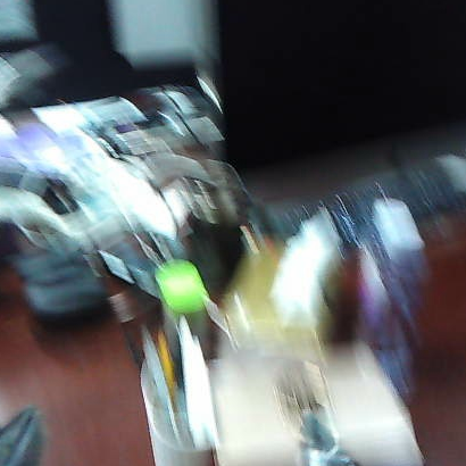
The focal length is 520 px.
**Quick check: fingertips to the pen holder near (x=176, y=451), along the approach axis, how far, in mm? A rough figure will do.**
186

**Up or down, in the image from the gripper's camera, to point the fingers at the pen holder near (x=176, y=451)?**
down

